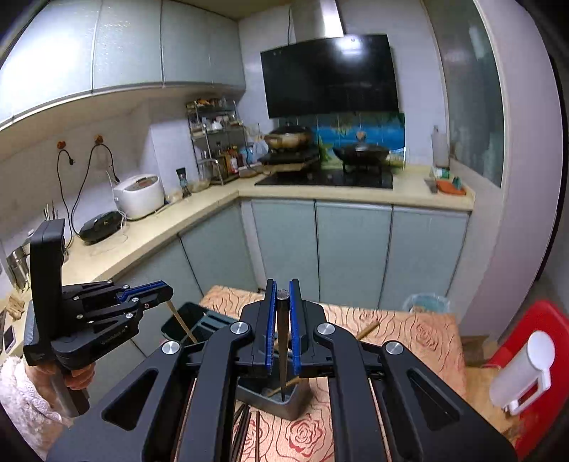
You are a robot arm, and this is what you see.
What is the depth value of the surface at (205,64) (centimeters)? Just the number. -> 101.5
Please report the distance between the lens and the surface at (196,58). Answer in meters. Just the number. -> 0.941
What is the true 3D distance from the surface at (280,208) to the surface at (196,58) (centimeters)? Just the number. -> 108.8
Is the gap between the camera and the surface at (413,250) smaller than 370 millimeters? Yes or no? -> no
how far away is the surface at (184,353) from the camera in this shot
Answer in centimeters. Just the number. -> 6.4
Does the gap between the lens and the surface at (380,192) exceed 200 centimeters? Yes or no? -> no
